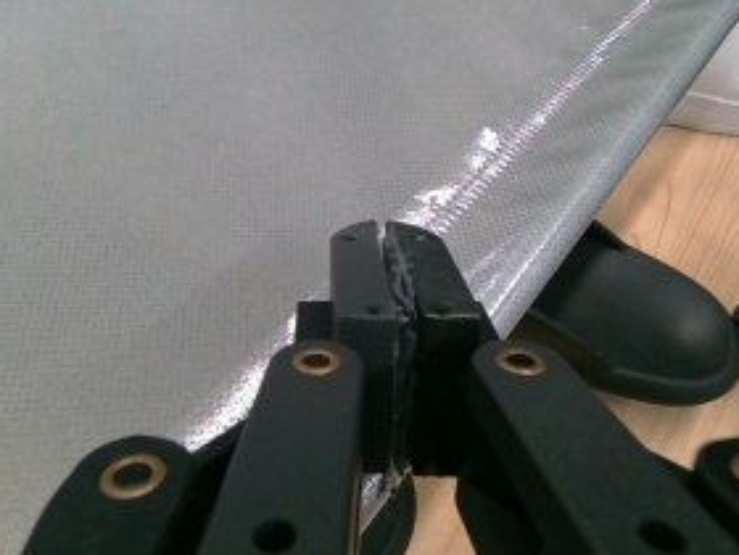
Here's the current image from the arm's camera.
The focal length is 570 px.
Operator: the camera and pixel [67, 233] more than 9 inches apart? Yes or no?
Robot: No
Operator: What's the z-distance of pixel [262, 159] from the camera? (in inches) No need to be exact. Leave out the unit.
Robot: 6
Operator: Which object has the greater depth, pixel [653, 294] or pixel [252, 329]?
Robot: pixel [653, 294]
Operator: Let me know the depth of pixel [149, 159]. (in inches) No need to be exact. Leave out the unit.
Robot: 6
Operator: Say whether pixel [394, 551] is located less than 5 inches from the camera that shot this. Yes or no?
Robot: No
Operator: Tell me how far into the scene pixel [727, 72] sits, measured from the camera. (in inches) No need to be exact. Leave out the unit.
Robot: 17
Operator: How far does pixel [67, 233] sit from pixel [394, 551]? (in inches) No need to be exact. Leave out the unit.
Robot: 8
